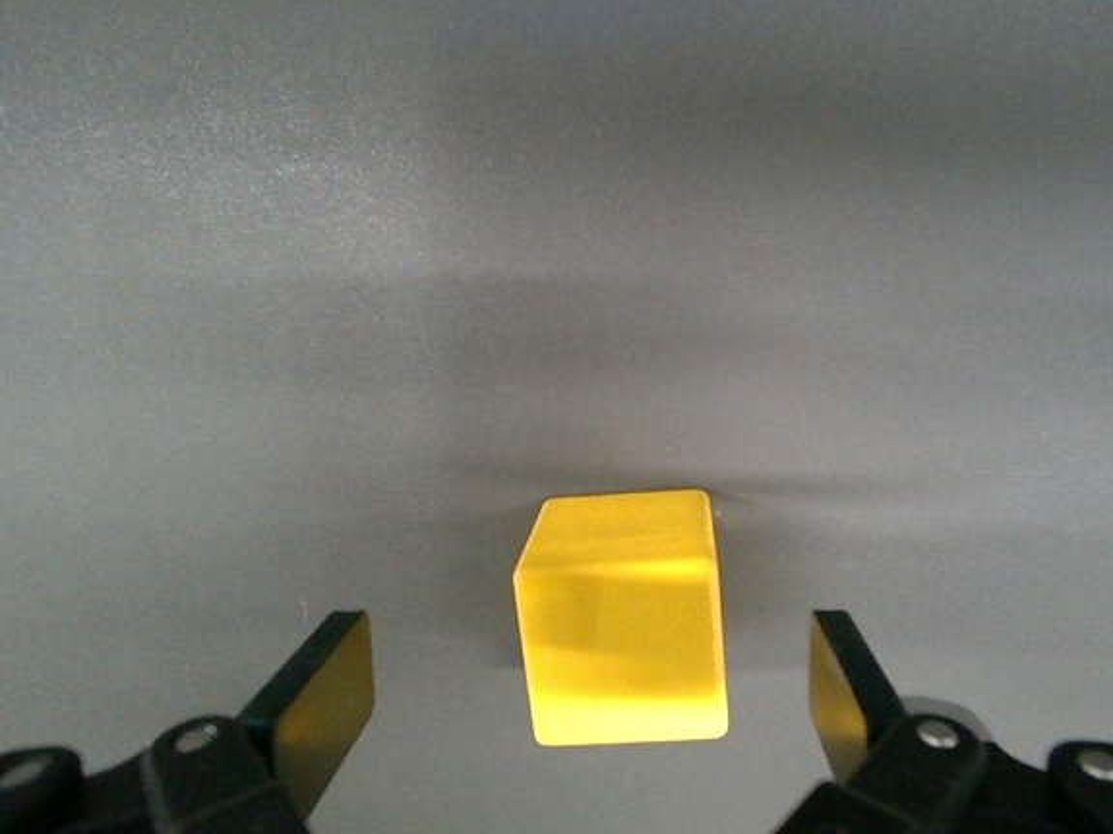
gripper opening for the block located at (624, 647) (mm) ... 50
